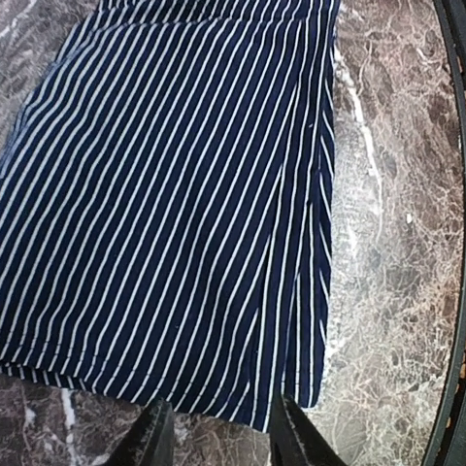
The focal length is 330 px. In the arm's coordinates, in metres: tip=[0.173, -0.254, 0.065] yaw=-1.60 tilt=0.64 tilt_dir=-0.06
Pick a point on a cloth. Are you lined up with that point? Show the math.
Cloth: pixel (137, 254)
Where the gripper would land if lowered vertically: (219, 378)
Gap right in the picture ≈ -0.038 m
Gap up in the picture ≈ 0.058 m
Picture right, in the arm's axes = (cos(yaw), sin(yaw)) = (cos(-1.60), sin(-1.60)) = (-0.029, -1.000)
Picture up, in the arm's axes = (-sin(yaw), cos(yaw)) = (1.000, -0.029)
Move = gap right * picture right + gap up * picture up = -0.038 * (-0.029, -1.000) + 0.058 * (1.000, -0.029) = (0.059, 0.036) m
New position = tip + move = (0.173, -0.254) + (0.059, 0.036) = (0.232, -0.218) m
Length of the move = sqrt(0.059^2 + 0.036^2) = 0.069 m
Lined up (within 0.02 m)? 0.069 >= 0.02, so no
